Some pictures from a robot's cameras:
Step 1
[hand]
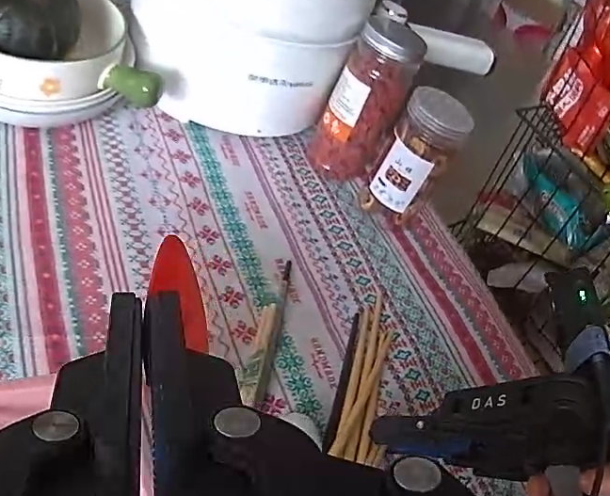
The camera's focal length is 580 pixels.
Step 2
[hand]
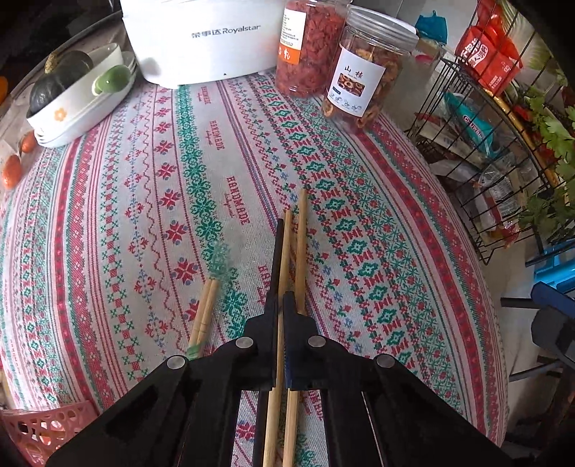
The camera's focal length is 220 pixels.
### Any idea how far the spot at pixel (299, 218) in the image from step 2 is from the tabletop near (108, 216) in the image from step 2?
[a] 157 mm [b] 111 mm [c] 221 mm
a

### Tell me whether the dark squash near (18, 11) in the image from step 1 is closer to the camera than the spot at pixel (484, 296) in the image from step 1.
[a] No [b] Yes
b

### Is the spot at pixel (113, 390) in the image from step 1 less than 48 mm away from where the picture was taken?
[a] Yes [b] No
b

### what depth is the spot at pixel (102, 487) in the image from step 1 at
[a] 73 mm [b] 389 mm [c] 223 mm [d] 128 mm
a

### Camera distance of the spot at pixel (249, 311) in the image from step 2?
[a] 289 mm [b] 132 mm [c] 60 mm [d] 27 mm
b

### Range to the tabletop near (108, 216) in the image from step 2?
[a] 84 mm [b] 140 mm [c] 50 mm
b

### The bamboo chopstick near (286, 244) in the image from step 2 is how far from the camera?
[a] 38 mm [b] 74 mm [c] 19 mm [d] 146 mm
d

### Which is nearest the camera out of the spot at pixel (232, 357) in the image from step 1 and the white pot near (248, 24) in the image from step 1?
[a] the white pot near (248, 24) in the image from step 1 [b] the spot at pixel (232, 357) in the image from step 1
b

